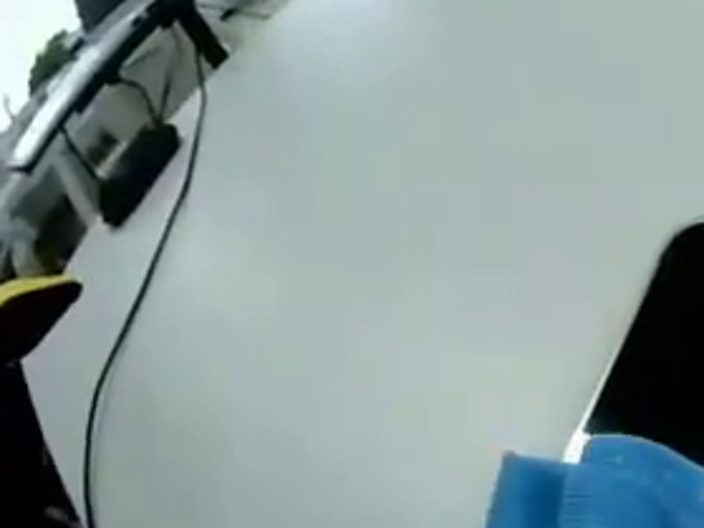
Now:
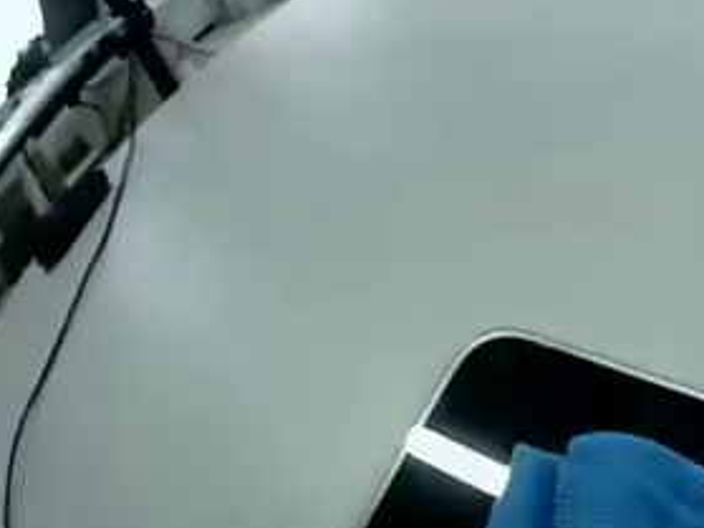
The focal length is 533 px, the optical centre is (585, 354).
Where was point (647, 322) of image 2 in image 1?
out of view
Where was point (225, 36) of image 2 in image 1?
[256, 12]
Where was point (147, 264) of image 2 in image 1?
[243, 198]
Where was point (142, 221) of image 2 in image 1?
[227, 163]
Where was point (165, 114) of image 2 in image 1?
[228, 71]
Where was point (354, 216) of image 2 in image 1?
[492, 128]
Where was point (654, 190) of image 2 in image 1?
out of view
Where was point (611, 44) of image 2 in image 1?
out of view
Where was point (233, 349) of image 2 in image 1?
[373, 259]
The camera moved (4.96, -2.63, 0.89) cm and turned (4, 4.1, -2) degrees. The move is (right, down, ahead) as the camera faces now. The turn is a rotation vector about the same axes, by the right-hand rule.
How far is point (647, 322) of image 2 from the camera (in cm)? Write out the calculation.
In image 1: out of view, so can't triangulate
Depth by eye: about 17.4 cm
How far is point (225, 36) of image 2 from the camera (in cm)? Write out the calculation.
In image 1: (256, 12)
Lens distortion: too large to triangulate
Depth by eye: about 289.2 cm
